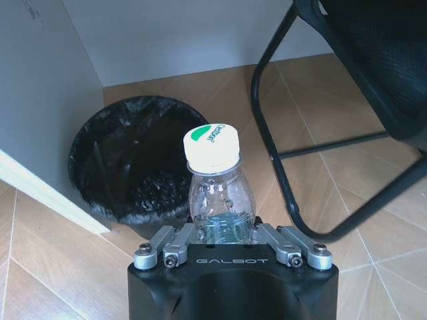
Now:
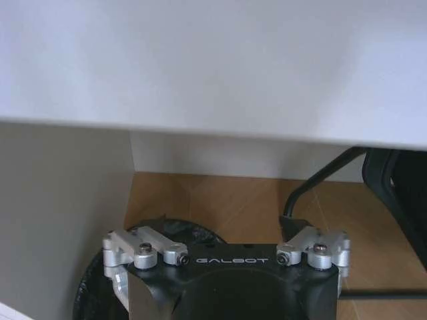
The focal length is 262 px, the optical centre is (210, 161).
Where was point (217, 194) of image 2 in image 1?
[186, 91]
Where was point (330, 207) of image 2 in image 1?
[295, 81]
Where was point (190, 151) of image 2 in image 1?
[150, 53]
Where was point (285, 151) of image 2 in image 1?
[243, 32]
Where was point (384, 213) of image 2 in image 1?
[346, 77]
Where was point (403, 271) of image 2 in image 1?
[362, 121]
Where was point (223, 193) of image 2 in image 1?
[193, 89]
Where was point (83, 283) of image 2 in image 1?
[71, 156]
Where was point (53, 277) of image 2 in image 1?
[41, 148]
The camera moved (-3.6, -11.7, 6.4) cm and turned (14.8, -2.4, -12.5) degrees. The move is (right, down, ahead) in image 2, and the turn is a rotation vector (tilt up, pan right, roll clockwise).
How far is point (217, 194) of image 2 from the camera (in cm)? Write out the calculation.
Same point in image 1: (186, 91)
Lens distortion: small
Corrected for the turn = (186, 91) rotated by (-14.8, 2.4, 12.5) degrees = (206, 158)
Parallax in y = 158 - 194 = -36 px
Pixels from centre = 158 - 161 = -3 px
Depth = (focal length * move down - pixels from centre * move ahead) / parallax = (262 * (-11.7) - (-3) * 6.4) / (-36) = (-3065.4 - (-19.2)) / (-36) = -3046.2 / (-36) = 84.6 cm
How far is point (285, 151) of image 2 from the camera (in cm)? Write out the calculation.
Same point in image 1: (243, 32)
Lens distortion: small
Corrected for the turn = (243, 32) rotated by (-14.8, 2.4, 12.5) degrees = (269, 117)
Parallax in y = 117 - 151 = -34 px
Pixels from centre = 117 - 161 = -44 px
Depth = (focal length * move down - pixels from centre * move ahead) / parallax = (262 * (-11.7) - (-44) * 6.4) / (-34) = (-3065.4 - (-281.6)) / (-34) = -2783.8 / (-34) = 81.9 cm
